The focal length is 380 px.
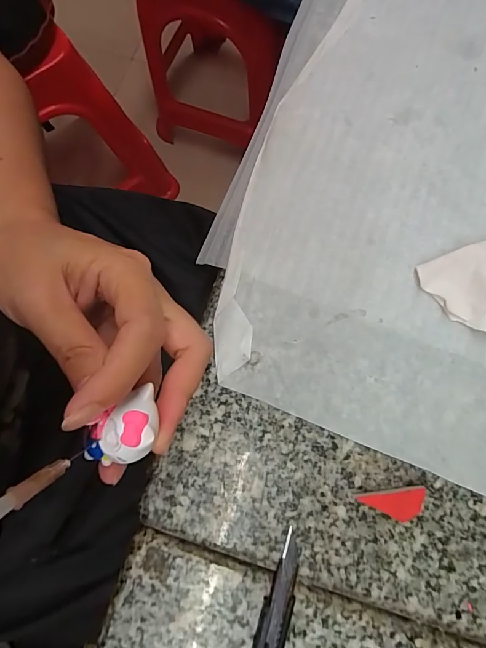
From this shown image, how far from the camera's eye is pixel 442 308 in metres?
0.232

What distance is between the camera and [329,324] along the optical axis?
23.5cm

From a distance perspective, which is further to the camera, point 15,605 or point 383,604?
point 15,605

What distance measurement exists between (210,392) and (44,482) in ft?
0.383

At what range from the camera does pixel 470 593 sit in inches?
8.59

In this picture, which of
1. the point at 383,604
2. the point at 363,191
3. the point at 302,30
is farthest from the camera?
the point at 302,30

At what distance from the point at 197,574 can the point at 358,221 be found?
0.228m

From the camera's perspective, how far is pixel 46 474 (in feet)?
0.426

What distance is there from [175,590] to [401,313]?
0.200 meters

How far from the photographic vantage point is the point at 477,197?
0.243 meters

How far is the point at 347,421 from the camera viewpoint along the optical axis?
0.230 metres

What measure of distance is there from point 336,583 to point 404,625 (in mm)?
42

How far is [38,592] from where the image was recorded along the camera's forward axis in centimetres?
31.1

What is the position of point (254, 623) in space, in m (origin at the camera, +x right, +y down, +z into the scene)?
(0.008, 0.153, 0.226)

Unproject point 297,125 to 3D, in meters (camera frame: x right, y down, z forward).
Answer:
(0.040, -0.148, 0.255)

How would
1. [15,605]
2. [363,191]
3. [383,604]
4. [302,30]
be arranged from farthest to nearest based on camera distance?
1. [15,605]
2. [302,30]
3. [363,191]
4. [383,604]

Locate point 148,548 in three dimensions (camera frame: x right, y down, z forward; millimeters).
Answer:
(-51, 119, 234)

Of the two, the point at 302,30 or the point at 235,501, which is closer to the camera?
the point at 235,501

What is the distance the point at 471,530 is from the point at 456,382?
0.078 metres

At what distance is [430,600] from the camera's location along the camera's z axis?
0.717 ft

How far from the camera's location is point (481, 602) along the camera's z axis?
0.713ft

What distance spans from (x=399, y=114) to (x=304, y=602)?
1.035ft

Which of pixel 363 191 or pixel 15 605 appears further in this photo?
pixel 15 605
